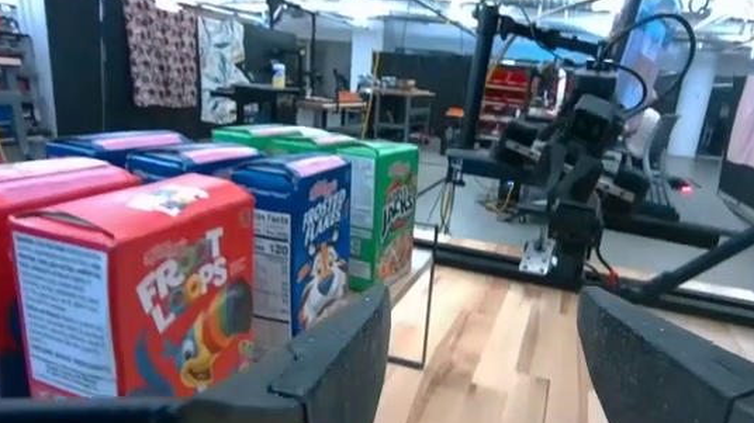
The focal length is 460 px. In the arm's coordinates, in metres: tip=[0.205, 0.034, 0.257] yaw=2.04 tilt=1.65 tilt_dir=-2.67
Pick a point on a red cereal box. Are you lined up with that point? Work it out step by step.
Red cereal box: pixel (135, 255)
Spot straight below the gripper: below the image
Error right in the image ≈ -0.108 m
Error up in the image ≈ 0.038 m
Image right, in the arm's axes = (cos(yaw), sin(yaw)) = (cos(2.04), sin(2.04)) = (-0.452, 0.892)
Image up, in the arm's axes = (-sin(yaw), cos(yaw)) = (-0.892, -0.452)
Move = error right × image right + error up × image up = -0.108 × (-0.452, 0.892) + 0.038 × (-0.892, -0.452) = (0.015, -0.114) m
Goal = tip + move = (0.205, 0.034) + (0.015, -0.114) = (0.220, -0.080) m
Length of the move = √(0.015² + (-0.114)²) = 0.115 m
Lined up (within 0.02 m)? 0.115 ≥ 0.02, so no
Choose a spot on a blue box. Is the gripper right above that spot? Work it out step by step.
Blue box: pixel (210, 159)
Spot straight below the gripper: below the image
Error right in the image ≈ -0.151 m
Error up in the image ≈ 0.172 m
Image right, in the arm's axes = (cos(yaw), sin(yaw)) = (cos(2.04), sin(2.04)) = (-0.452, 0.892)
Image up, in the arm's axes = (-sin(yaw), cos(yaw)) = (-0.892, -0.452)
Move = error right × image right + error up × image up = -0.151 × (-0.452, 0.892) + 0.172 × (-0.892, -0.452) = (-0.085, -0.212) m
Goal = tip + move = (0.205, 0.034) + (-0.085, -0.212) = (0.120, -0.178) m
Length of the move = √((-0.085)² + (-0.212)²) = 0.228 m
Lined up (within 0.02 m)? 0.228 ≥ 0.02, so no
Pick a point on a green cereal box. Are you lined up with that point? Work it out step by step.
Green cereal box: pixel (381, 160)
Spot straight below the gripper: below the image
Error right in the image ≈ -0.059 m
Error up in the image ≈ 0.256 m
Image right, in the arm's axes = (cos(yaw), sin(yaw)) = (cos(2.04), sin(2.04)) = (-0.452, 0.892)
Image up, in the arm's axes = (-sin(yaw), cos(yaw)) = (-0.892, -0.452)
Move = error right × image right + error up × image up = -0.059 × (-0.452, 0.892) + 0.256 × (-0.892, -0.452) = (-0.202, -0.168) m
Goal = tip + move = (0.205, 0.034) + (-0.202, -0.168) = (0.003, -0.134) m
Length of the move = √((-0.202)² + (-0.168)²) = 0.263 m
Lined up (within 0.02 m)? 0.263 ≥ 0.02, so no
